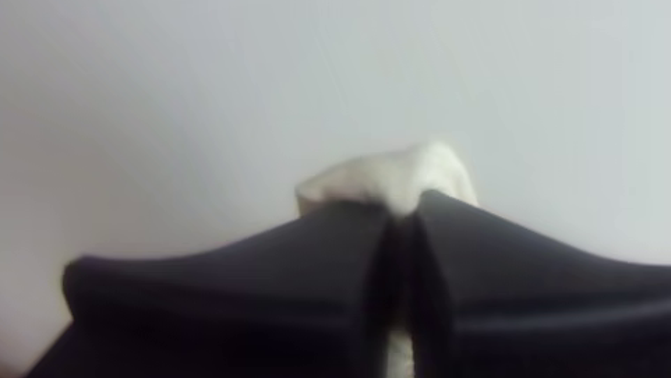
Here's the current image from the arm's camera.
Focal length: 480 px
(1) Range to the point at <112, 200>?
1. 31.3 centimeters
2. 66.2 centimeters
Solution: 2.
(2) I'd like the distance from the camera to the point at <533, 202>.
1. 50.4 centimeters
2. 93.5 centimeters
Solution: 1.
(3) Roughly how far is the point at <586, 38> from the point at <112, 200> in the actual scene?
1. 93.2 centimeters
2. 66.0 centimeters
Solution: 2.
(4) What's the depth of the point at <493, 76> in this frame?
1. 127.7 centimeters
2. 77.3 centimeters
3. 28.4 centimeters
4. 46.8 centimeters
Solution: 4.
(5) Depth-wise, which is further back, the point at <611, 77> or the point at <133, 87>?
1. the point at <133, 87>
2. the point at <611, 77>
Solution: 1.
